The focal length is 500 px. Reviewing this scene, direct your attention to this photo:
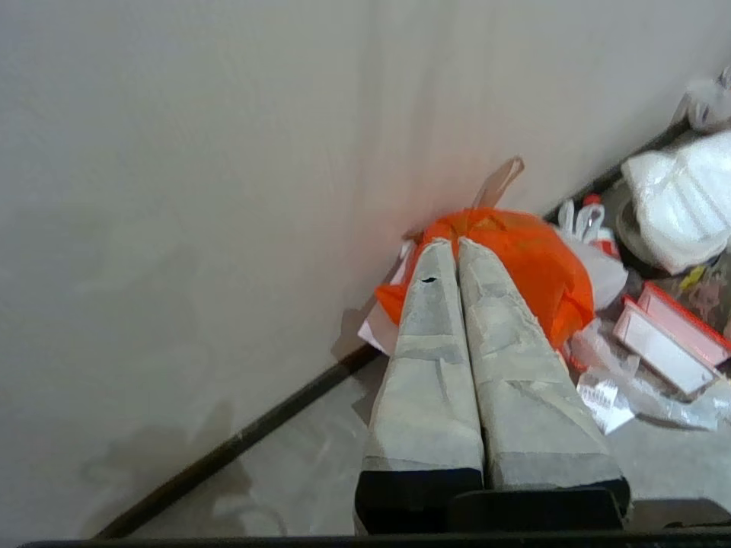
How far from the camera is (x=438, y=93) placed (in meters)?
0.48

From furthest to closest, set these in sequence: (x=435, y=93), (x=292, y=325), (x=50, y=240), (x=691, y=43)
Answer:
(x=691, y=43) → (x=292, y=325) → (x=435, y=93) → (x=50, y=240)

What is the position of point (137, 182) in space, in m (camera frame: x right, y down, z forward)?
(-0.158, -0.064, 0.360)

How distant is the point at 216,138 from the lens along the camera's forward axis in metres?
0.37

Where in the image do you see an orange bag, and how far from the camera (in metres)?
(525, 259), 0.528 metres

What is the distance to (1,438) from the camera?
45.7cm

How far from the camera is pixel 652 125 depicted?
903mm

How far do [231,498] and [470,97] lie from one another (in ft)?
2.06

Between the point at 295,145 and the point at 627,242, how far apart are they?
645 millimetres

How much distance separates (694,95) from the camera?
89.1 centimetres

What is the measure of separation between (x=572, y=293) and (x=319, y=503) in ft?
1.50

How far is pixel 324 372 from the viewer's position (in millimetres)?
762

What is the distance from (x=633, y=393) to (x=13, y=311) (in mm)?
743

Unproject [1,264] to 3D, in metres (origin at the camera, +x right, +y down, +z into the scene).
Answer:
(-0.238, -0.006, 0.346)

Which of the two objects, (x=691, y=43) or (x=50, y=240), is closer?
(x=50, y=240)

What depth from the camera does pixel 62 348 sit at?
42.6 centimetres

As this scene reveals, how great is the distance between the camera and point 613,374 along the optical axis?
2.266 ft

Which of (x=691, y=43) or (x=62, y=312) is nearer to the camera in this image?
(x=62, y=312)
